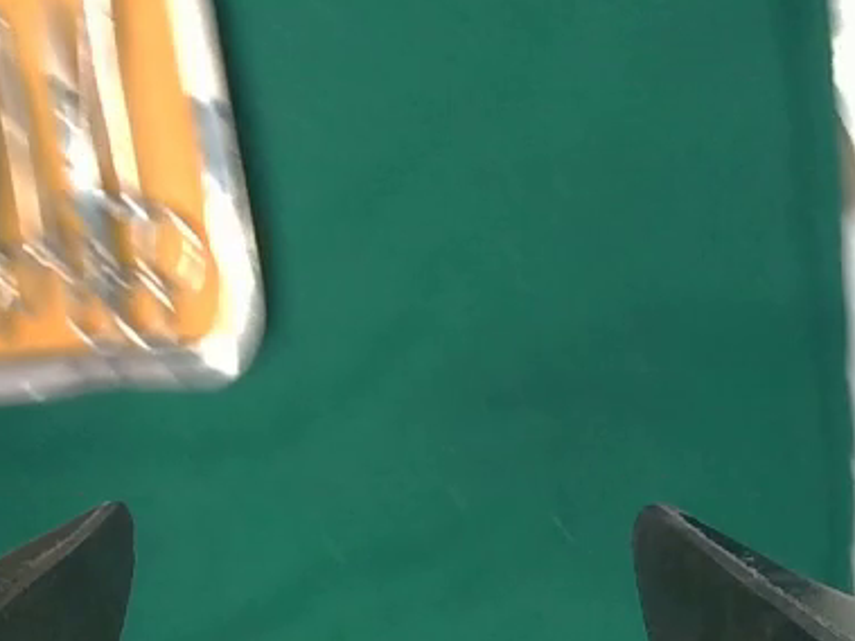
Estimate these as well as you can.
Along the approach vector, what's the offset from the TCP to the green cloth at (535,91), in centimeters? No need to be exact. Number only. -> 17
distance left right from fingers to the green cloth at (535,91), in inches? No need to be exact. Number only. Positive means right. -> +2
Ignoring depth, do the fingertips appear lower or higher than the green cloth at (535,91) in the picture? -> lower
